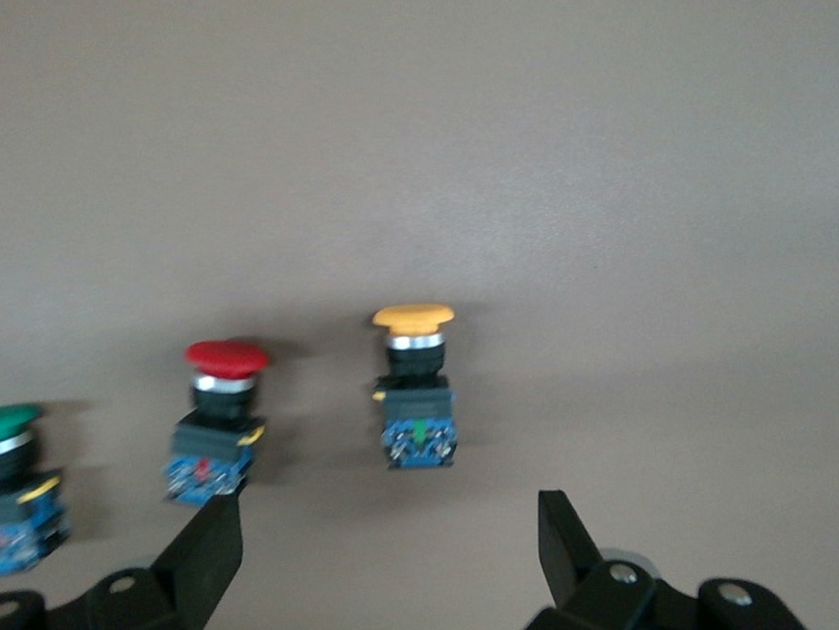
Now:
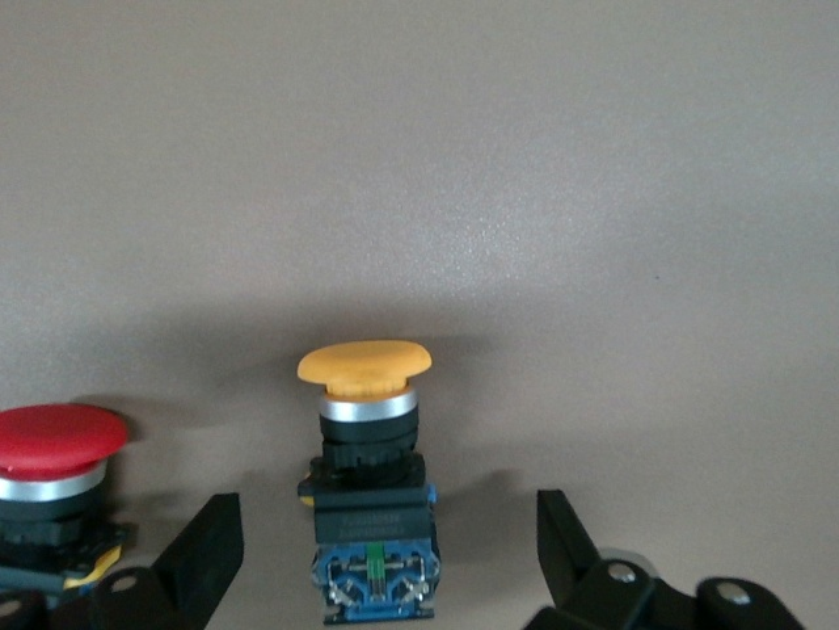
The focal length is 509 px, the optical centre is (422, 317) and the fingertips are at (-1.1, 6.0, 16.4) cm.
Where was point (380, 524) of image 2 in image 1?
[423, 408]
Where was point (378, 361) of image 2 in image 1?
[421, 314]
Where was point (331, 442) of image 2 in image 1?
[393, 361]
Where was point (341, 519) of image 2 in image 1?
[400, 405]
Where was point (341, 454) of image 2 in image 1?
[400, 368]
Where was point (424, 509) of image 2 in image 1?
[449, 402]
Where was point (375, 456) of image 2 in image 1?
[419, 369]
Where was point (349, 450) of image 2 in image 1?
[404, 366]
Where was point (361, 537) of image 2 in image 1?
[411, 415]
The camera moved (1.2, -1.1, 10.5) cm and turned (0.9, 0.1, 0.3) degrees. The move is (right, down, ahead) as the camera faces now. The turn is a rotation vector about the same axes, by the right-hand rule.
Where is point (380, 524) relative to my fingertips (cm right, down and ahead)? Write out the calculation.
In image 1: (423, 408)
Lens distortion: small
Without the rotation = (423, 408) rotated by (-0.9, -0.1, -0.3) degrees = (423, 416)
Parallax in y = 416 - 524 = -108 px
Pixels from centre = 416 - 317 = 99 px
Depth = (focal length × move down - pixels from centre × move ahead) / parallax = (509 × (-1.1) - 99 × 10.5) / (-108) = (-559.9 - 1039.5) / (-108) = -1599.4 / (-108) = 14.8 cm
Right of the camera = (x - centre x) × depth / focal length = (380 - 422) × 14.8 / 509 = -1.2 cm
Down from the camera = (y - centre y) × depth / focal length = (524 - 317) × 14.8 / 509 = 6.0 cm
Offset = (right, down, depth) - fingertips = (-1.2, 6.0, 14.8) - (-1.1, 6.0, 16.4) = (-0.1, 0.0, -1.6) cm
Would the fingertips close on that exact spot? yes
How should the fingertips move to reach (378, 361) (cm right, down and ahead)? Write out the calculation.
In image 1: (421, 314)
Lens distortion: small
Without the rotation = (421, 314) rotated by (-0.9, -0.1, -0.3) degrees = (420, 322)
Parallax in x = 420 - 378 = 42 px
Pixels from centre = 420 - 422 = -2 px
Depth = (focal length × move right - pixels from centre × move ahead) / parallax = (509 × 1.2 - (-2) × 10.5) / 42 = (610.8 - (-21)) / 42 = 631.8 / 42 = 15.0 cm
Right of the camera = (x - centre x) × depth / focal length = (378 - 422) × 15.0 / 509 = -1.3 cm
Down from the camera = (y - centre y) × depth / focal length = (361 - 317) × 15.0 / 509 = 1.3 cm
Offset = (right, down, depth) - fingertips = (-1.3, 1.3, 15.0) - (-1.1, 6.0, 16.4) = (-0.2, -4.7, -1.4) cm
Would the fingertips close on that exact spot? no
